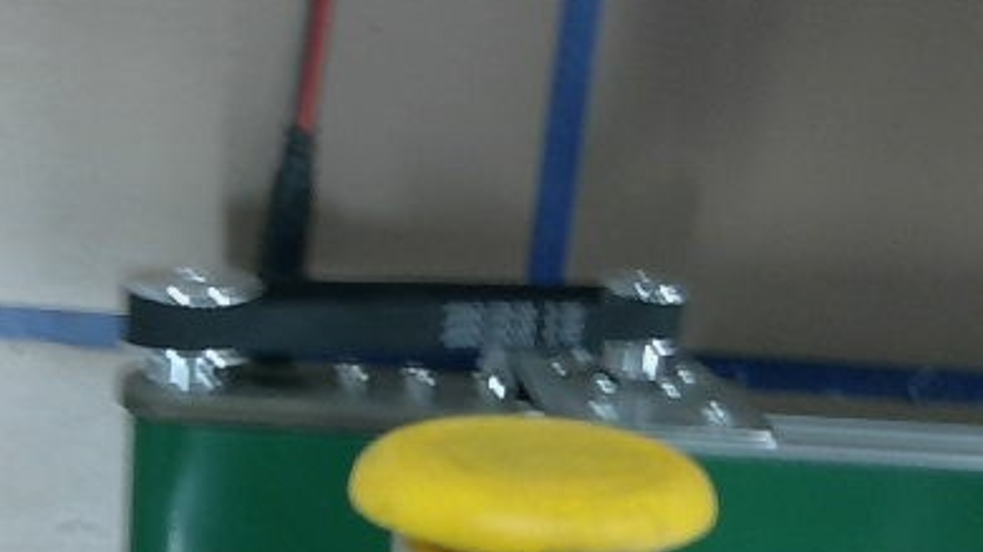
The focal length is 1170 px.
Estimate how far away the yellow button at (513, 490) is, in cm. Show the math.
Physical size ≈ 4.5 cm
Endpoints: (351, 490), (712, 490)
Size in pixels = 712 - 351 = 361 px
Distance = focal length * physical size / size in pixels = 1170 * 4.5 / 361 = 14.6 cm
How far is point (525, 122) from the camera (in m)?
0.29
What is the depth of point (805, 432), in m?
0.25
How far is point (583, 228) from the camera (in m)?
0.30
